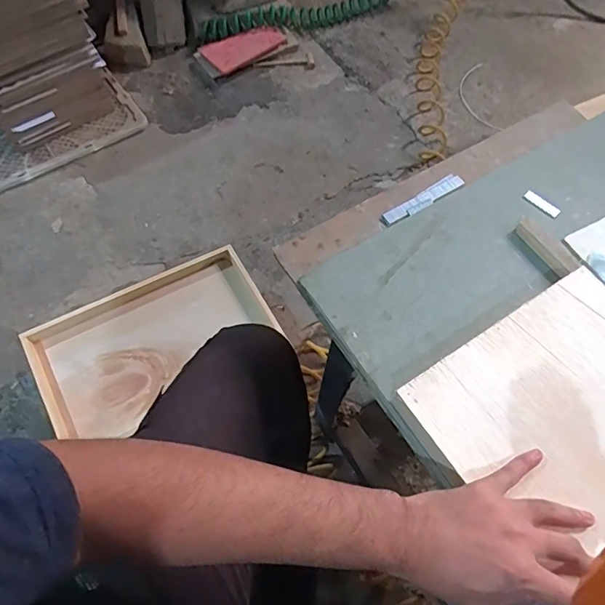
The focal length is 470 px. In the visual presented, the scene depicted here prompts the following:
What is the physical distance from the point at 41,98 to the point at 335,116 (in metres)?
0.711

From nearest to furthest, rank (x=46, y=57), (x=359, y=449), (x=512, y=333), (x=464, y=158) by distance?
(x=512, y=333)
(x=464, y=158)
(x=359, y=449)
(x=46, y=57)

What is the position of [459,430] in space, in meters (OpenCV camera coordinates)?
(0.132, 0.107, 0.397)

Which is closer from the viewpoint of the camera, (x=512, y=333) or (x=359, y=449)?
(x=512, y=333)

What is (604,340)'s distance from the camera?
1.466 feet

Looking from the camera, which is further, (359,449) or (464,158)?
(359,449)

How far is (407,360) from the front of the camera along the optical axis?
1.523 ft

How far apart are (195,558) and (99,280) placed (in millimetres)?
827

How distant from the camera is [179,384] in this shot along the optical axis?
0.558m

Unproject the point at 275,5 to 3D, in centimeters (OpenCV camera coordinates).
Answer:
(-7.6, -82.3, 130.8)

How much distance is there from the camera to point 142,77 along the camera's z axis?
1278mm

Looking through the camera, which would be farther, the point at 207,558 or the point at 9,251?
the point at 9,251

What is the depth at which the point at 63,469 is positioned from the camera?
10.41 inches

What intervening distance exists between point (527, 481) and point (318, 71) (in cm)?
124.0

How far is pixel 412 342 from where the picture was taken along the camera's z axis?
1.551 feet

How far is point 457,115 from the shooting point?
4.119 feet

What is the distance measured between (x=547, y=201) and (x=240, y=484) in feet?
1.592

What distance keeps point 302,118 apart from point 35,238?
2.335 feet

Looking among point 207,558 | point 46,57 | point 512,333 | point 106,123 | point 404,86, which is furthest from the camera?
point 404,86

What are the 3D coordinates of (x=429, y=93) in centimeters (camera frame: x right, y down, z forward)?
(34.8, -57.4, 129.6)

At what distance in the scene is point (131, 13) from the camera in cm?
124.1

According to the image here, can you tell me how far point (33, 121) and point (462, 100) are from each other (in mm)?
1089

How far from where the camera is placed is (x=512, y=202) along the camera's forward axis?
1.836 ft
